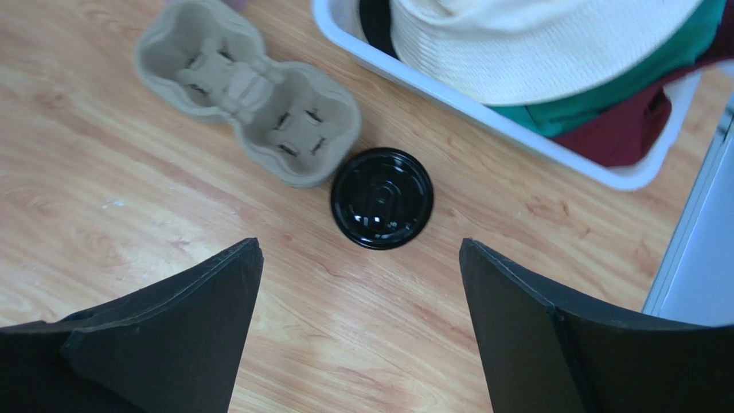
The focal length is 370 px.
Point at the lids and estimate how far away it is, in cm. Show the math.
Pixel: (381, 198)
Edges: (330, 199), (433, 199)
Span in pixels = 433 − 330 = 103 px
True span ≈ 9.5 cm
Depth = focal length × true span ÷ span in pixels = 370 × 9.5 ÷ 103 = 34.1 cm
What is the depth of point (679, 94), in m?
0.34
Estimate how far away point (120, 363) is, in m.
0.06
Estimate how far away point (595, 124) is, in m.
0.30
